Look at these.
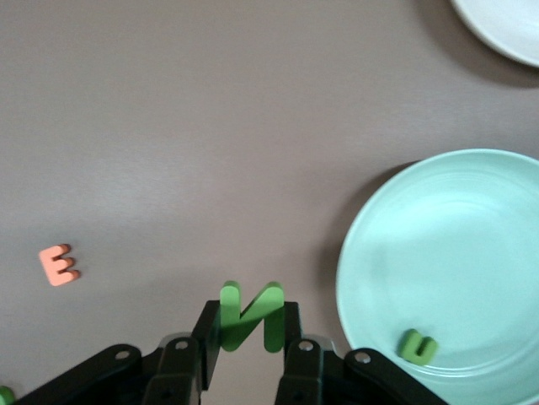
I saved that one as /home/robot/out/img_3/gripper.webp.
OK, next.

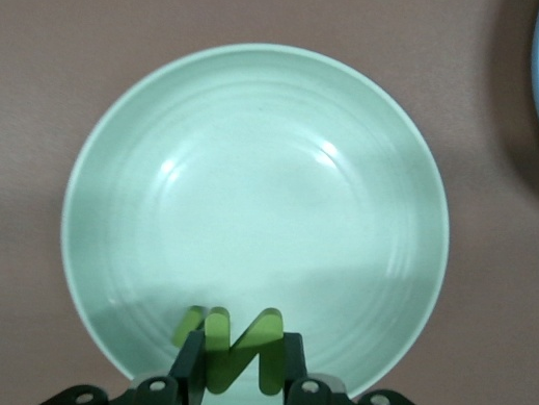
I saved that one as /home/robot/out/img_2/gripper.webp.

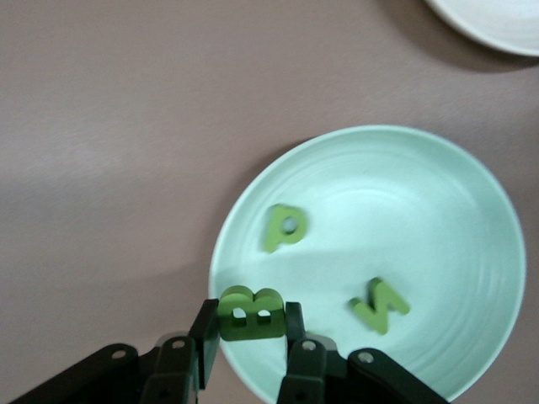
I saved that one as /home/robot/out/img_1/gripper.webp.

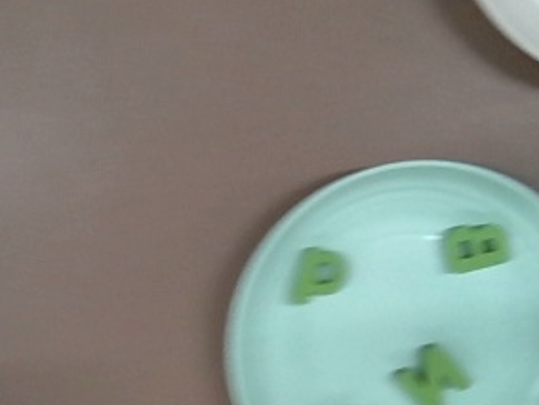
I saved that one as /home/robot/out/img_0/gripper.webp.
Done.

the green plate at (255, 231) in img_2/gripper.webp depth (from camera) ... 0.23 meters
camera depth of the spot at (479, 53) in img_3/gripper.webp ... 0.25 meters
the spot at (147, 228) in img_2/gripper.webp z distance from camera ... 0.22 meters
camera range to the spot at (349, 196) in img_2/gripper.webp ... 0.23 meters
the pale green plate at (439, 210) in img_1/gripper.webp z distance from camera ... 0.22 meters
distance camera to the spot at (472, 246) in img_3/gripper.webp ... 0.26 meters
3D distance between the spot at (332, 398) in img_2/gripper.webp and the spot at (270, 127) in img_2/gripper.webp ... 0.15 meters
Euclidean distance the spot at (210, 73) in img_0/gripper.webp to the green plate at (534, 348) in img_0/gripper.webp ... 0.23 meters
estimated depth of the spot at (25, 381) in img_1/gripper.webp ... 0.23 meters
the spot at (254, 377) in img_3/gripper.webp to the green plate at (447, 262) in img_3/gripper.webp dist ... 0.18 meters
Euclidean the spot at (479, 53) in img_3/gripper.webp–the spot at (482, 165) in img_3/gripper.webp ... 0.09 meters
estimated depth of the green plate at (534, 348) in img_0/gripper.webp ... 0.41 meters
